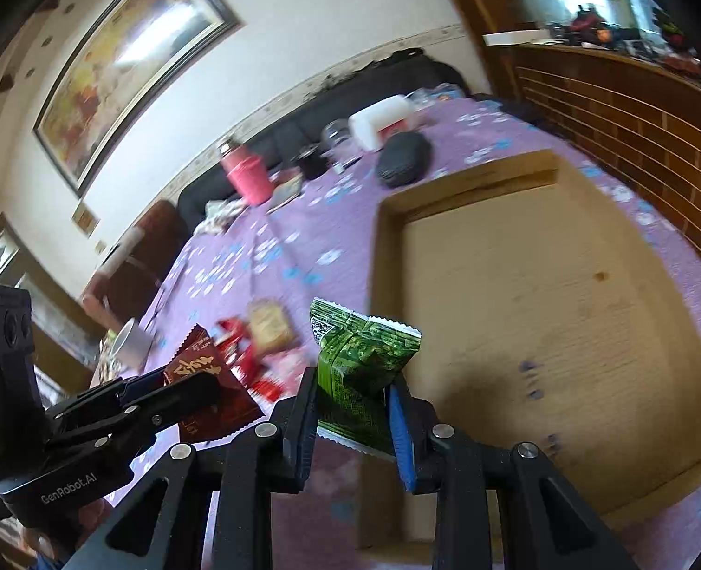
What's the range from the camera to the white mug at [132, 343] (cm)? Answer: About 39.0 centimeters
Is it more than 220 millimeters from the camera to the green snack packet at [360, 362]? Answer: No
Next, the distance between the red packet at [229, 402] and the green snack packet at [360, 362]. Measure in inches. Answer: About 3.2 inches
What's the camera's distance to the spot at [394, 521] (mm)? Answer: About 120 millimeters
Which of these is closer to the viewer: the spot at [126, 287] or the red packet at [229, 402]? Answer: The red packet at [229, 402]
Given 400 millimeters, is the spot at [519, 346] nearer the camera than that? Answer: Yes
